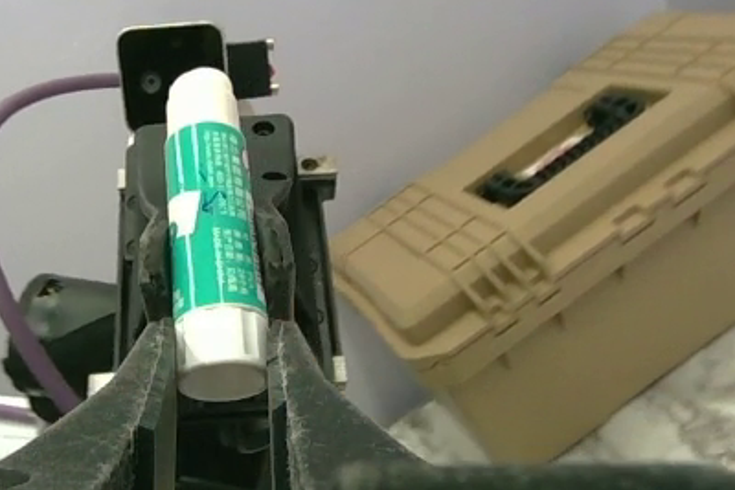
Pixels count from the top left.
How far to the side of the end effector does the glue stick at [217, 296] lie?
-> left: 3 mm
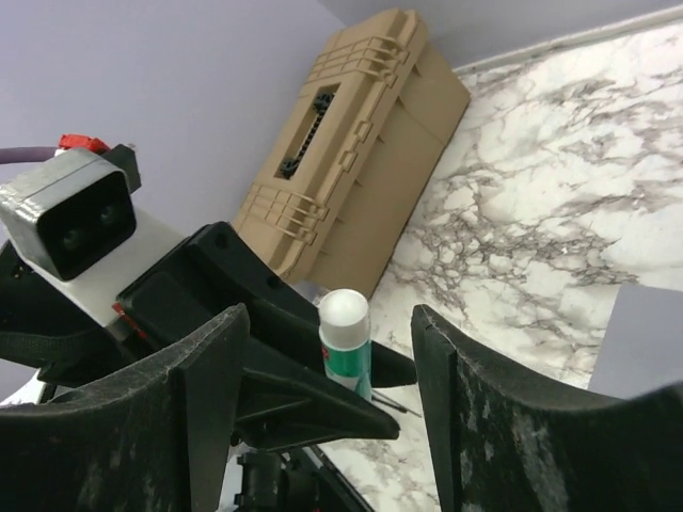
How far to the side of the end effector does the glue stick at [345, 308] lie?
-> right: 6 mm
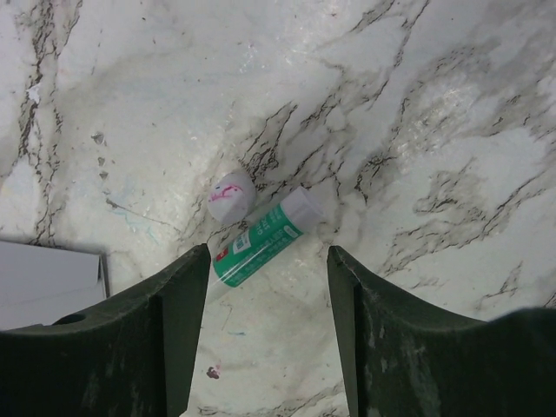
How far to the side of the end effector does the green glue stick at [298, 213] lie?
-> right: 14 mm
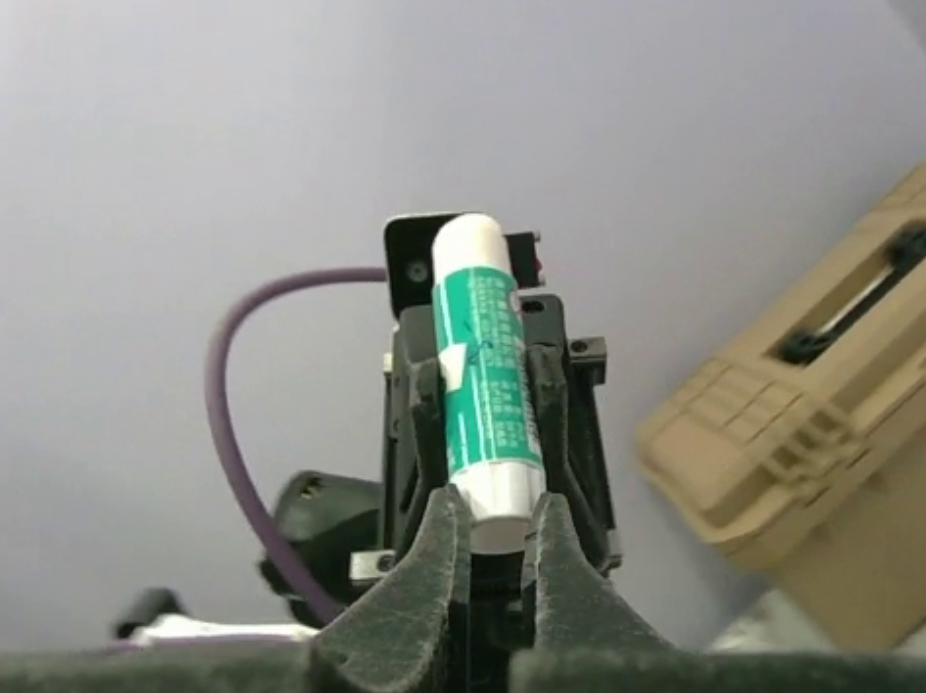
How far to the side of the end effector does the glue stick at [490, 425] lie?
-> left: 5 mm
